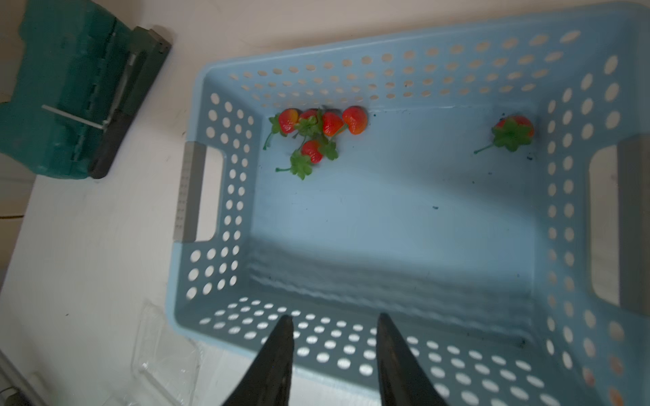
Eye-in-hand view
What movement along the gripper's own three axes takes its tips to the lone strawberry located at (511,134)? Roughly is fine.
Answer: right by 149 mm; up by 51 mm; forward by 126 mm
